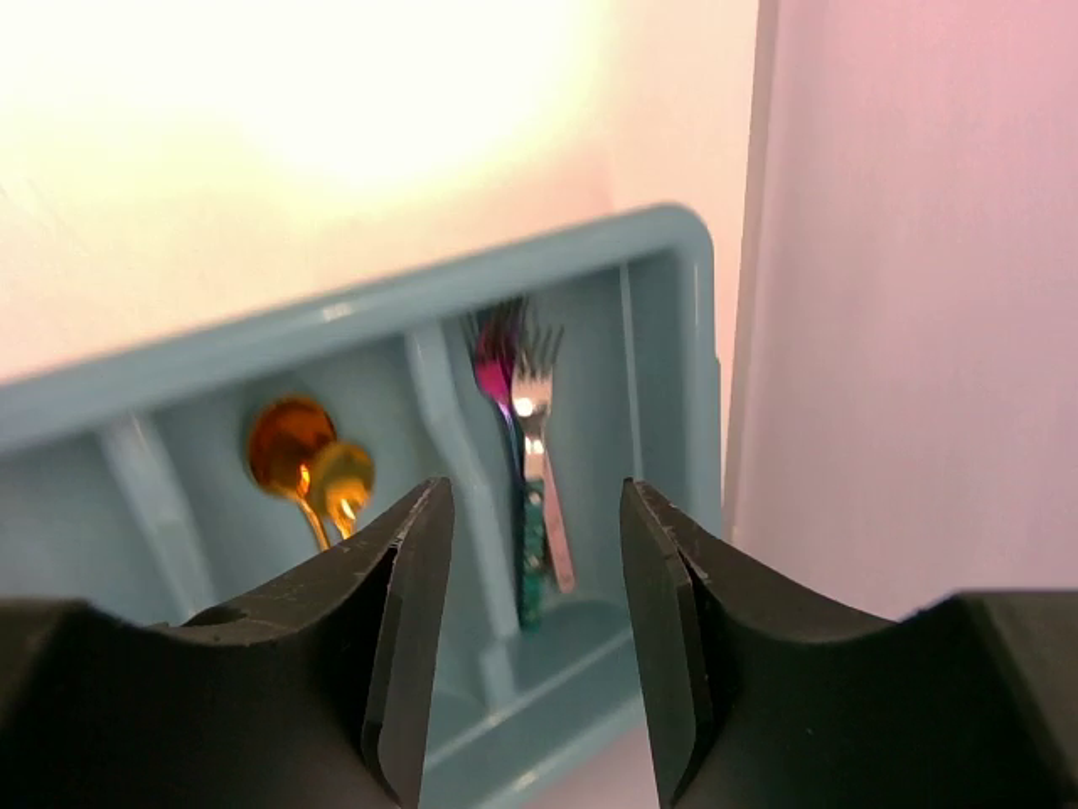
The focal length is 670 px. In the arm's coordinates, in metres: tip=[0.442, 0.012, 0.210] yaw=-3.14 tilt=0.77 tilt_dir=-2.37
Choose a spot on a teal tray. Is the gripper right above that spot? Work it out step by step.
Teal tray: at (517, 698)
Where the gripper would land: (292, 327)
Error right in the image ≈ 0.089 m
Error up in the image ≈ -0.230 m
Image right, in the arm's axes = (cos(yaw), sin(yaw)) = (cos(-3.14), sin(-3.14)) = (-1.000, -0.002)
Image up, in the arm's axes = (-sin(yaw), cos(yaw)) = (0.002, -1.000)
Move = error right × image right + error up × image up = 0.089 × (-1.000, -0.002) + (-0.230) × (0.002, -1.000) = (-0.089, 0.230) m
New position = tip + move = (0.442, 0.012) + (-0.089, 0.230) = (0.353, 0.242) m
Distance to move = √((-0.089)² + 0.230²) = 0.247 m
Lined up (within 0.02 m)? 0.247 ≥ 0.02, so no
